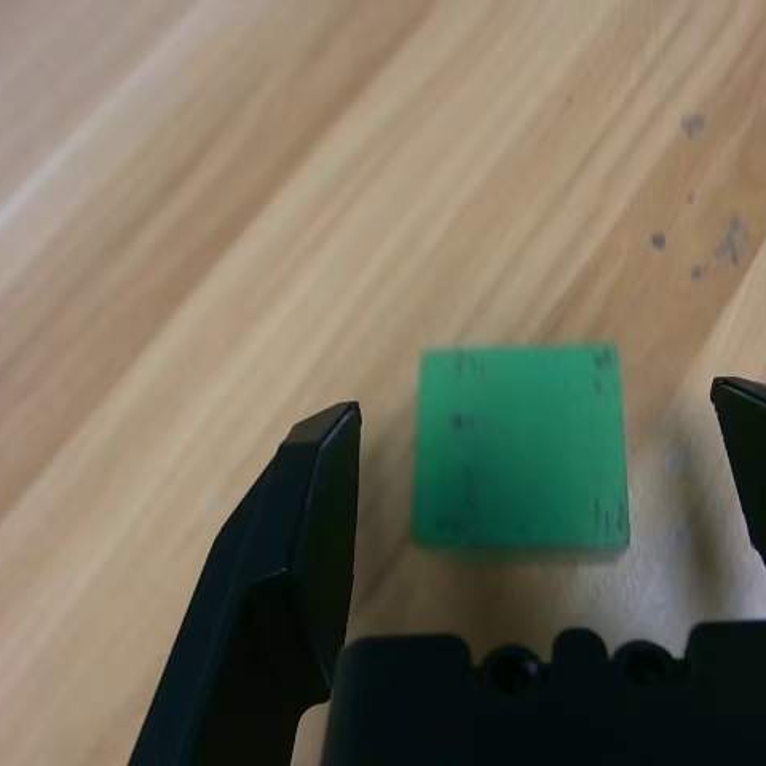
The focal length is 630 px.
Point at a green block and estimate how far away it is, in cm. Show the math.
Pixel: (521, 446)
Edges: (514, 344), (521, 558)
Apparent size = √((521 - 514)² + (558 - 344)²) = 214 px
Actual size ≈ 4.2 cm
Depth = focal length × actual size / apparent size = 630 × 4.2 / 214 = 12.4 cm
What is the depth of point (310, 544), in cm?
8.5
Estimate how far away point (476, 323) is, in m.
0.18
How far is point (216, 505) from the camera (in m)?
0.17
